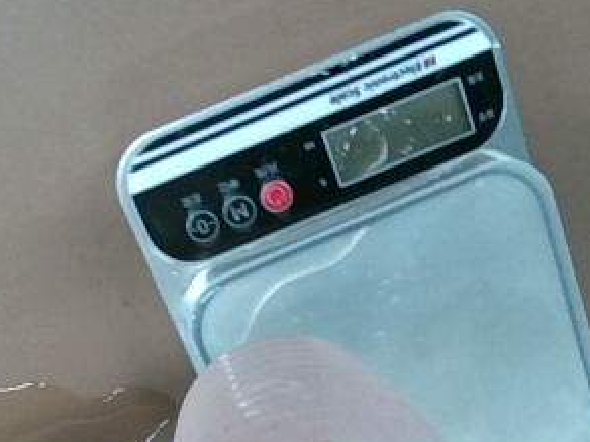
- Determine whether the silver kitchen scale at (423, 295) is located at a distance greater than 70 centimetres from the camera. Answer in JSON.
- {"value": false}
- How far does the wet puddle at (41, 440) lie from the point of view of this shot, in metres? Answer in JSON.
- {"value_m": 0.309}
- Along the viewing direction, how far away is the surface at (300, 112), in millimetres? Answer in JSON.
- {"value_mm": 282}
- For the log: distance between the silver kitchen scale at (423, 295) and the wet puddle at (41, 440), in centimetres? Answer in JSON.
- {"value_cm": 16.5}
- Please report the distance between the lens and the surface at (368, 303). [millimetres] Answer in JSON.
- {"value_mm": 289}
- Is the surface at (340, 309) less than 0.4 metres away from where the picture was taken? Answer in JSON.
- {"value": true}
